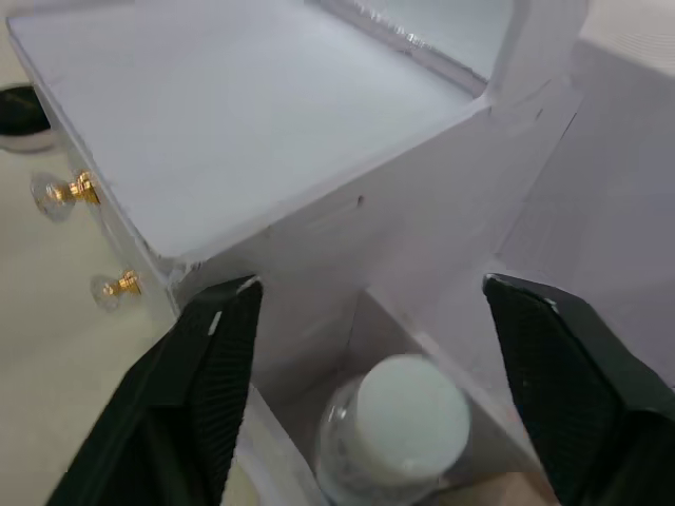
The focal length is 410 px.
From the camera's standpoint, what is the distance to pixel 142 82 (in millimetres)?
151

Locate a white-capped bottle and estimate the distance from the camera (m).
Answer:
(405,420), 0.089 m

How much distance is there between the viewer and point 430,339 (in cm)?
13.6

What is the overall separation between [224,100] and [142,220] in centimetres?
6.1

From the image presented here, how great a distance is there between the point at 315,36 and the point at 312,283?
123mm

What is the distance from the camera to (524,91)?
0.133m

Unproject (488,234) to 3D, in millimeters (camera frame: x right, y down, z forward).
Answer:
(71, -6, 201)

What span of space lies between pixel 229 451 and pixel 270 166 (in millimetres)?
77

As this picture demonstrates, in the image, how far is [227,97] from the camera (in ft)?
0.482

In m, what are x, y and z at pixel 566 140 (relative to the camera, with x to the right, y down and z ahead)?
(0.098, -0.047, 0.181)

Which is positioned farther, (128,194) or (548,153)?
(548,153)

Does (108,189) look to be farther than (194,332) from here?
Yes

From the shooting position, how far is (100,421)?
6.1 centimetres

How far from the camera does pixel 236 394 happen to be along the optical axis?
0.261 ft

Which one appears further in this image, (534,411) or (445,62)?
(445,62)

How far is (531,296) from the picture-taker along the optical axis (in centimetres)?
8.2

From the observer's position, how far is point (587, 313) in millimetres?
74

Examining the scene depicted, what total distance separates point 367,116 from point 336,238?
5.2 cm
